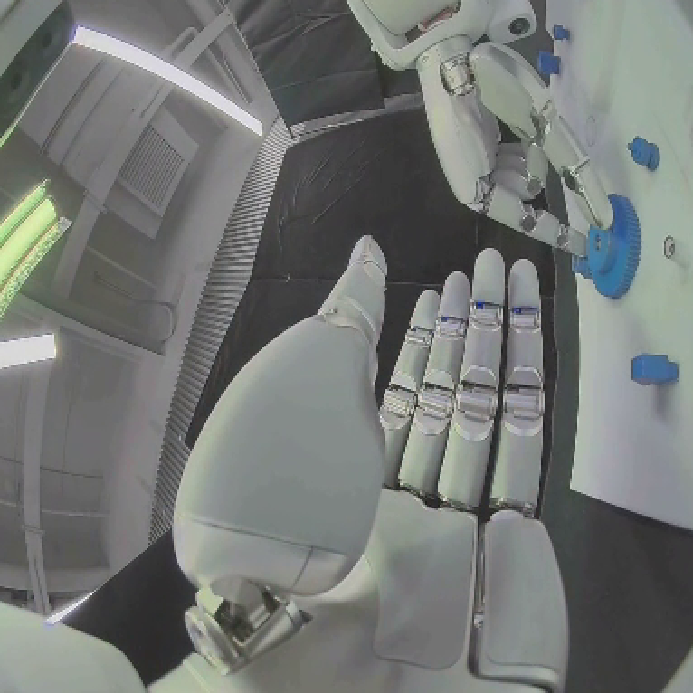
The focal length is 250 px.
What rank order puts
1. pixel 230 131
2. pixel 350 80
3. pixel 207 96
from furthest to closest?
pixel 230 131 > pixel 207 96 > pixel 350 80

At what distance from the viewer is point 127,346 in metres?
1.234

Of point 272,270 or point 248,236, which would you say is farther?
point 248,236

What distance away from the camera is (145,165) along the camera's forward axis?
1.190 metres

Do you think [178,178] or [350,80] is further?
[178,178]

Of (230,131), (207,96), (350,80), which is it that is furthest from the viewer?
(230,131)

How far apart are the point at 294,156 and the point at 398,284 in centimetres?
107.0

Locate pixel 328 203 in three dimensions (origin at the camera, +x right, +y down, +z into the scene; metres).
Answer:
(-0.082, -0.516, 1.040)

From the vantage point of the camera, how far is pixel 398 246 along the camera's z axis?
0.798m

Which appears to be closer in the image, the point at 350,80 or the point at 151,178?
the point at 350,80

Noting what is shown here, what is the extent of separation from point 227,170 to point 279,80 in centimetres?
92.4

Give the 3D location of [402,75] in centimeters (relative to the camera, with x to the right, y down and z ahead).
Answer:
(28.9, -112.2, 96.2)

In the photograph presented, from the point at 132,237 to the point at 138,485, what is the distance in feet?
4.288

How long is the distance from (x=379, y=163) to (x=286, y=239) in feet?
1.677

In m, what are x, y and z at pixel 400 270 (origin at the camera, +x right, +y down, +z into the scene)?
(0.176, -0.198, 0.774)

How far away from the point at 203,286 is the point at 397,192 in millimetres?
1315

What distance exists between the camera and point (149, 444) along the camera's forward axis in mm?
1238

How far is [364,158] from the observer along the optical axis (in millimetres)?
1007

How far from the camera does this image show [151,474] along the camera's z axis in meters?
1.199

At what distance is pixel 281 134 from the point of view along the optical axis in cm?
157.9

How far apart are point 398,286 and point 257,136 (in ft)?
6.501

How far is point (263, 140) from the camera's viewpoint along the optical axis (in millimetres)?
1781

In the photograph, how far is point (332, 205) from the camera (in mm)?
1026
